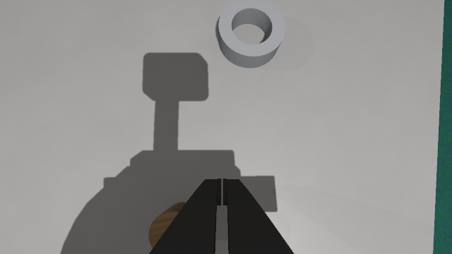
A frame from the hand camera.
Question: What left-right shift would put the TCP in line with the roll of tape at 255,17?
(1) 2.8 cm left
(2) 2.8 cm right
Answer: 2

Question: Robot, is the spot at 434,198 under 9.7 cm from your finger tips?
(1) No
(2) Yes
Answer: 1

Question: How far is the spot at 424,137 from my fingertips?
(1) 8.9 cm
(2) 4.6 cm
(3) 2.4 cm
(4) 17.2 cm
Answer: 4

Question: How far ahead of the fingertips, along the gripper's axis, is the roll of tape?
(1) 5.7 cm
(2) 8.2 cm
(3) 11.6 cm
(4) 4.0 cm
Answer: 2

